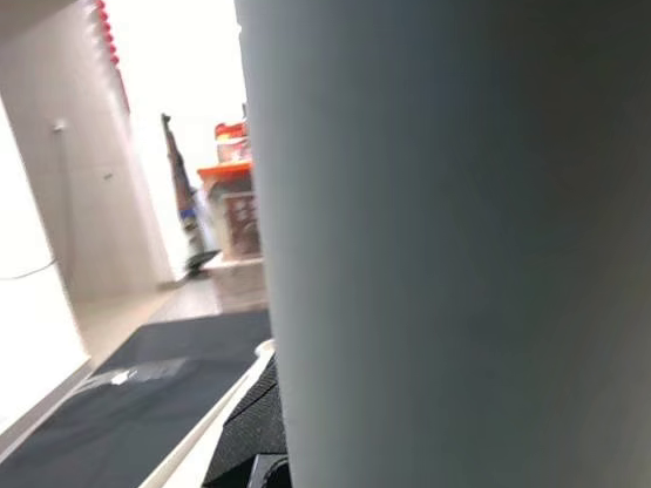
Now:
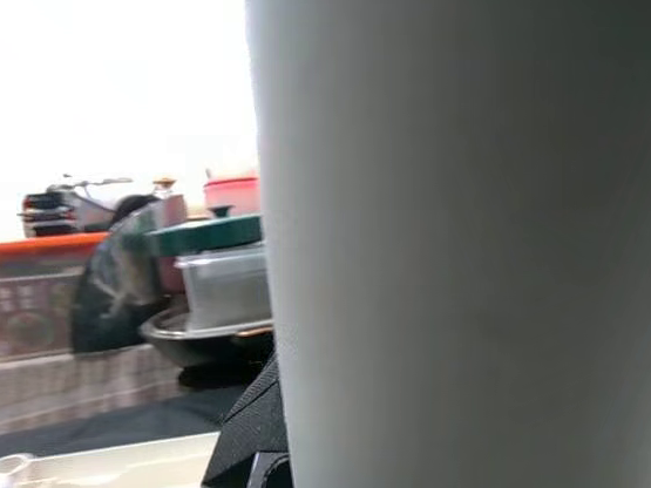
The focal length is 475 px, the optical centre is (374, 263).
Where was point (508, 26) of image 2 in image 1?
out of view
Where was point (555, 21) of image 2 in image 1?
out of view
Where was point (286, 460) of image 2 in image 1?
on the gripper
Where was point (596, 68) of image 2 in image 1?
out of view
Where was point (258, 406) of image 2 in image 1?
on the gripper
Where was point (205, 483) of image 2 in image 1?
on the gripper
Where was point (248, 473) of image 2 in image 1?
on the gripper
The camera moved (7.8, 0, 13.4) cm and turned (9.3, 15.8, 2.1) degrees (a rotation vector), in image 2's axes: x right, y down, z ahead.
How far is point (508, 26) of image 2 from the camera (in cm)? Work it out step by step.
In image 1: out of view, so can't triangulate
Estimated depth ≈ 4.0 cm
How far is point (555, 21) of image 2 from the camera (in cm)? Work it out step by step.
In image 1: out of view, so can't triangulate
Estimated depth ≈ 4.0 cm
